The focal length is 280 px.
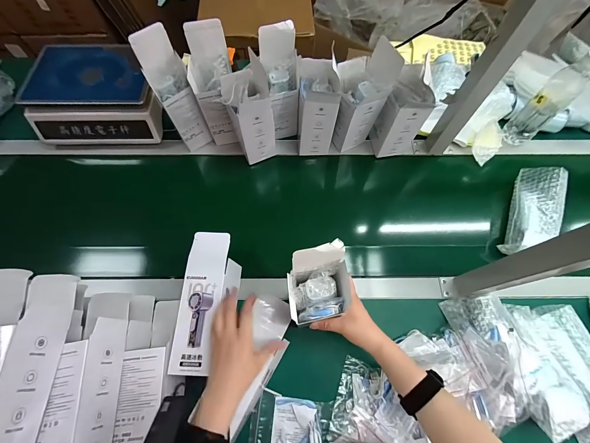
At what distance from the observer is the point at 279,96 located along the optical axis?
55.9 cm

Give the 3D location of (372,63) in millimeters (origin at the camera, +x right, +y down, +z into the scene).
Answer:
(146, -297, 522)

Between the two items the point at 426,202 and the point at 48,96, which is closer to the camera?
the point at 48,96

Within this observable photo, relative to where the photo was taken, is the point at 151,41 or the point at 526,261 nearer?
the point at 526,261

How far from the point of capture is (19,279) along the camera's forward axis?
0.419 m

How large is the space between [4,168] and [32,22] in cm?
84.1

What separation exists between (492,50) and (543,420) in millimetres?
597

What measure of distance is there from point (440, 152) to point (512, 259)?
31.8cm

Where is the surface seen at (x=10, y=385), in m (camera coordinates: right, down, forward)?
(-0.330, 0.190, 0.324)

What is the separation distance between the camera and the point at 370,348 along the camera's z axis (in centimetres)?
41.8

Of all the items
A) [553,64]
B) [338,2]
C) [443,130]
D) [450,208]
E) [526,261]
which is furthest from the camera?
[338,2]

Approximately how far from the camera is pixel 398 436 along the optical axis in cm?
44.4

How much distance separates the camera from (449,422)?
0.338m

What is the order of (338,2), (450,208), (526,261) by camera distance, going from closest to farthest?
1. (526,261)
2. (450,208)
3. (338,2)

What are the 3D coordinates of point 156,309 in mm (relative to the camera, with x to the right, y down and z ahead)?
(-269, 172, 543)

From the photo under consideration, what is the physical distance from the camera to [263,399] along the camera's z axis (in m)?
0.487

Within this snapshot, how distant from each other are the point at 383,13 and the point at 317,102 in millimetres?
1202

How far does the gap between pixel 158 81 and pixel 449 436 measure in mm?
728

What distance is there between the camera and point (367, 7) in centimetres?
131.4

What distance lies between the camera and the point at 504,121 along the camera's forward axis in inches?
27.79

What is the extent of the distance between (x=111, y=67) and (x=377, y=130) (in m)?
0.620

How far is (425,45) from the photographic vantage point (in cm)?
75.7
